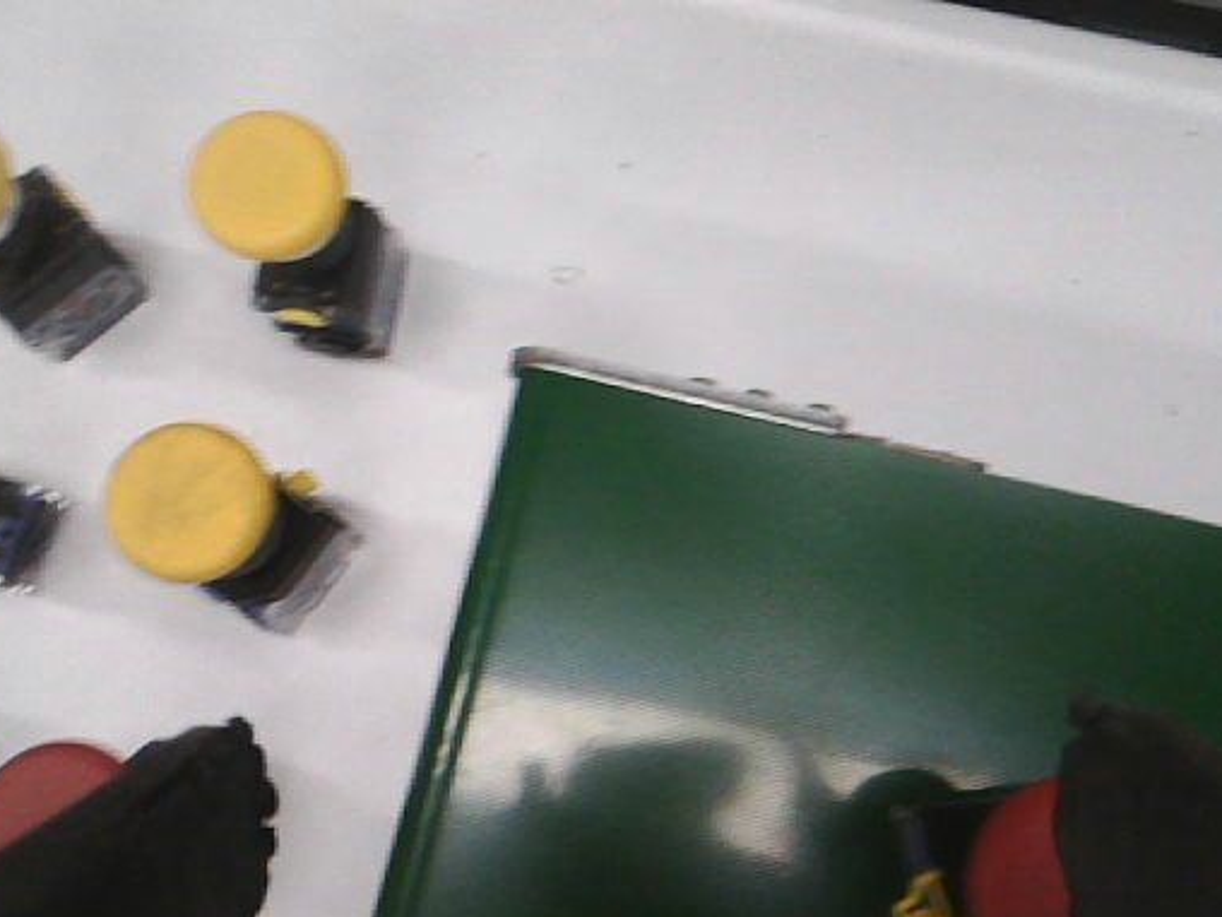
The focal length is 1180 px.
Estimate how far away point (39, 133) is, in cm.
36.8
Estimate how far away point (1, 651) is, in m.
0.335
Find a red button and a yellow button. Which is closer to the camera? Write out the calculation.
Red button: pixel (51, 776), depth: about 25.5 cm
Yellow button: pixel (265, 179), depth: about 28.4 cm
Comparison: 25.5 < 28.4
Answer: red button
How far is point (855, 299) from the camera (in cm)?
35.3
